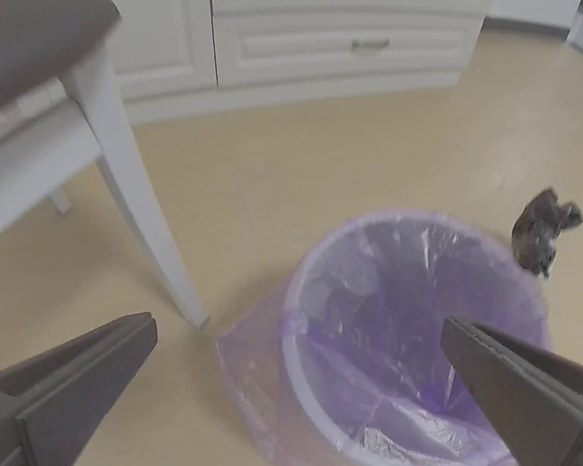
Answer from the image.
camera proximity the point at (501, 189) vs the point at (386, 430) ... point at (386, 430)
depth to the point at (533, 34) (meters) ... 1.46
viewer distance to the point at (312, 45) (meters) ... 0.66
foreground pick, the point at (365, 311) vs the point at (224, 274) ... point at (365, 311)
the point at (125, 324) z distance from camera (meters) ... 0.09
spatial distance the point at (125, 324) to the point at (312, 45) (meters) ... 0.75
